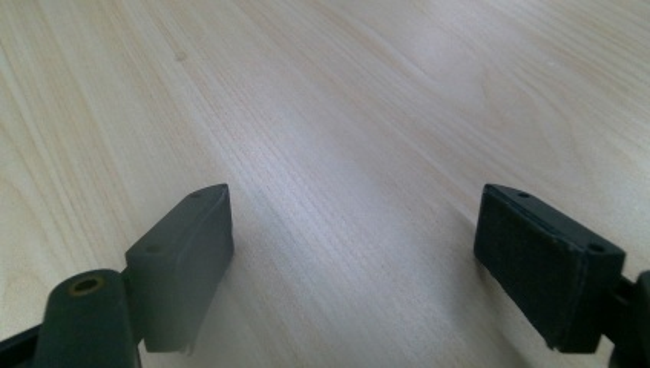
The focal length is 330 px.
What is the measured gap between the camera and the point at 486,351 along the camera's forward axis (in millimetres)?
90

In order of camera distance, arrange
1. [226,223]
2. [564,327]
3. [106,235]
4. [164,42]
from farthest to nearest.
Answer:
[164,42]
[106,235]
[226,223]
[564,327]

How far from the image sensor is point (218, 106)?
134mm

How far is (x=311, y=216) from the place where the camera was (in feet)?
0.361

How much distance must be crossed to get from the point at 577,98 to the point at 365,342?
128mm

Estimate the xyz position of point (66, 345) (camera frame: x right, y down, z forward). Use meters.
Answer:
(-0.037, 0.023, 0.047)

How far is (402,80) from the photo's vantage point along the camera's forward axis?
5.51 inches

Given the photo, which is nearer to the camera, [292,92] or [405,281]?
[405,281]

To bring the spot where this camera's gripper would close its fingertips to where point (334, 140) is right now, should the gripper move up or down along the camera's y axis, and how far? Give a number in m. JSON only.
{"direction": "up", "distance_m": 0.023}

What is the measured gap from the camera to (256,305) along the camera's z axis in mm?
96

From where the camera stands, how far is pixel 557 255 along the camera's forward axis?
0.062m

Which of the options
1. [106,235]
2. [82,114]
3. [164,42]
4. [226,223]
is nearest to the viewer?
[226,223]

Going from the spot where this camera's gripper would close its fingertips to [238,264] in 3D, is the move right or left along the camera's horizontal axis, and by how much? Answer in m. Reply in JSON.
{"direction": "left", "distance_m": 0.035}

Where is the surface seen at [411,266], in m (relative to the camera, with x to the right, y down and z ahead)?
(0.027, 0.025, 0.102)

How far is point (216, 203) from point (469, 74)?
119 millimetres

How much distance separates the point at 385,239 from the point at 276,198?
0.127ft

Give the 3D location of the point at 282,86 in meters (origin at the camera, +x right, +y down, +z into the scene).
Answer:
(-0.017, -0.040, 0.139)

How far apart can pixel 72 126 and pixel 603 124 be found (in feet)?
0.677

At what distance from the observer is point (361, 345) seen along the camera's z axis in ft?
0.298

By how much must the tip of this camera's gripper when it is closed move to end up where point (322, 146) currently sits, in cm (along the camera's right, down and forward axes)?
(-0.9, -2.0, 1.1)

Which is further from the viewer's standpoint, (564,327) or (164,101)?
(164,101)

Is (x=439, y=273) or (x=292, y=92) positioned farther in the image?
(x=292, y=92)

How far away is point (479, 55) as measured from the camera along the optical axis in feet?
0.483

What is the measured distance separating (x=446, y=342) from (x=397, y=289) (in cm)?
1.9

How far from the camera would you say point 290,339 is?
92 millimetres

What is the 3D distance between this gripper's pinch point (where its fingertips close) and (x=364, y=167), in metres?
0.015

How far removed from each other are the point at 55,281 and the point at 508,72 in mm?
182
